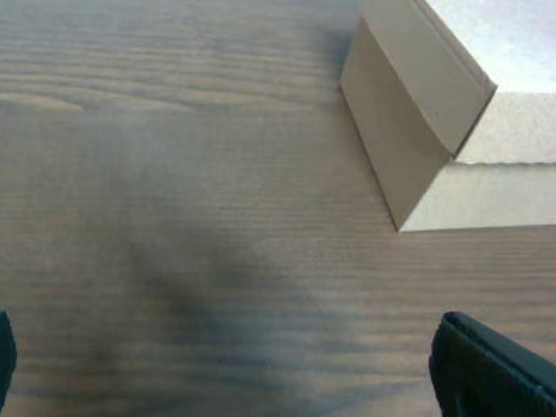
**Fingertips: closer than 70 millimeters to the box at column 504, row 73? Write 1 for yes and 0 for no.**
0

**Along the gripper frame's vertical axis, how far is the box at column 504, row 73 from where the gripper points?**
up: 29 millimeters

